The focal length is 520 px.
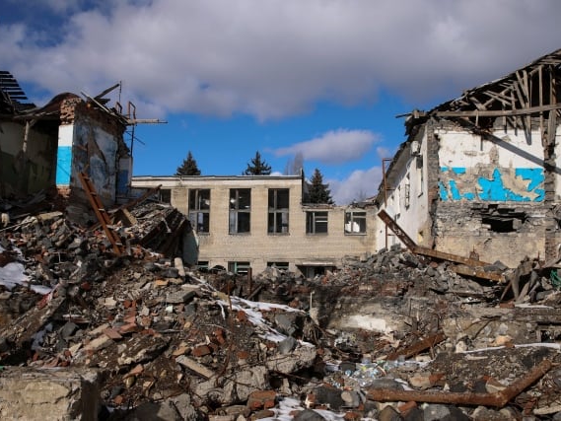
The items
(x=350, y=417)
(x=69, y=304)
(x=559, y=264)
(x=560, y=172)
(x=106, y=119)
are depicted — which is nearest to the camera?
(x=350, y=417)

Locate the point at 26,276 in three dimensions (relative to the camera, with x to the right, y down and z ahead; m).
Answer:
(-5.47, 1.42, 11.34)

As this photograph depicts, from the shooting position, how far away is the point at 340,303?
13.5 metres

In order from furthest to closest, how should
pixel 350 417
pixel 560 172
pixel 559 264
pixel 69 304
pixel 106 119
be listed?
pixel 106 119, pixel 560 172, pixel 559 264, pixel 69 304, pixel 350 417

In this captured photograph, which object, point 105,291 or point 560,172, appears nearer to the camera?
point 105,291

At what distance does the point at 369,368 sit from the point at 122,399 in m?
4.19

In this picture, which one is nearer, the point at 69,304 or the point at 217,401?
the point at 217,401

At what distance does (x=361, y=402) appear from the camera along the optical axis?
708 cm

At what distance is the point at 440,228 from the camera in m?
15.6

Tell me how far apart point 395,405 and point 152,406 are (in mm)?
3136

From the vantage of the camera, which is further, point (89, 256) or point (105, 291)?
point (89, 256)

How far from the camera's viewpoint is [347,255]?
82.9 feet

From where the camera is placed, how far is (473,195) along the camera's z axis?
15.7 m

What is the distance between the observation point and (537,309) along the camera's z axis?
9235 millimetres

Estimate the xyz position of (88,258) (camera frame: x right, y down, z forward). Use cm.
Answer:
(-448, 113, 1223)

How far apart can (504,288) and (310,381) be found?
21.8 feet

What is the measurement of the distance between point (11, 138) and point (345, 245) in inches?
619

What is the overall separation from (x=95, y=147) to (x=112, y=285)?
1006 cm

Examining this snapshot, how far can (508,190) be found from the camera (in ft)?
51.7

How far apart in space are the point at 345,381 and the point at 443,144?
32.7 ft

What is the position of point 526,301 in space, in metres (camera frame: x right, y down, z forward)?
(5.48, 2.02, 11.26)

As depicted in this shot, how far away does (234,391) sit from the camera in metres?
6.84

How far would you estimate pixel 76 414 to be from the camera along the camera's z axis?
437 cm
